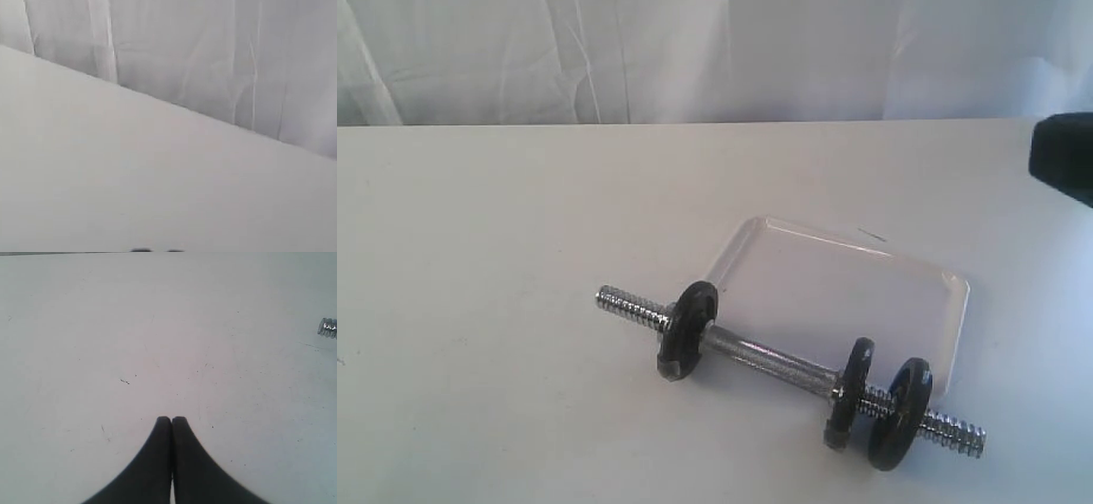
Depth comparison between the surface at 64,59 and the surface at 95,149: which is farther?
surface at 64,59
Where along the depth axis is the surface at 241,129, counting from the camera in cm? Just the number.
87.9
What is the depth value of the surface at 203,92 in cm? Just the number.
91.1
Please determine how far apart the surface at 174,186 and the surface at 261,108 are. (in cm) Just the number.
21.2
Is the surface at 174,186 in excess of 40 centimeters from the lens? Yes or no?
yes
